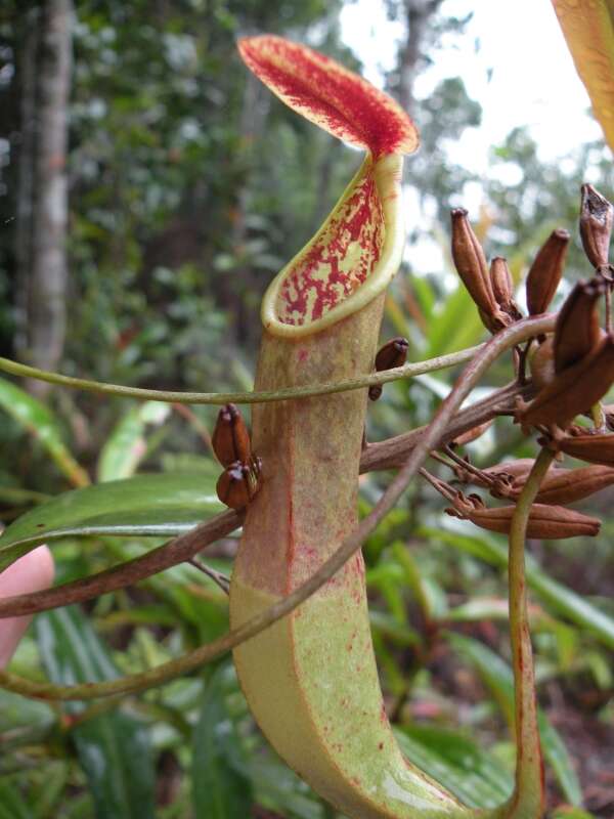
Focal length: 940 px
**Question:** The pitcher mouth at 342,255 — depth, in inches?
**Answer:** 8.7 inches.

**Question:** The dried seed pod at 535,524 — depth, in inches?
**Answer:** 7.8 inches.

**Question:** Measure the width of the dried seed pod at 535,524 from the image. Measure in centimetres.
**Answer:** 0.7 centimetres.

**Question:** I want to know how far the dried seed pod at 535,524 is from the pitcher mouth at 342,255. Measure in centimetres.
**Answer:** 7.6 centimetres.

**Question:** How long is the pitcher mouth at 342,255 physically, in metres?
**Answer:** 0.050 metres.

